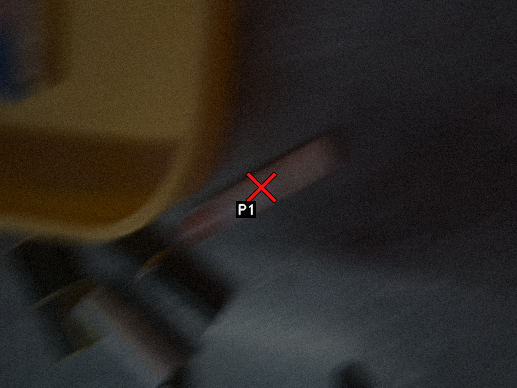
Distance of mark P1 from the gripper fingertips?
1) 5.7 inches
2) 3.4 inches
2
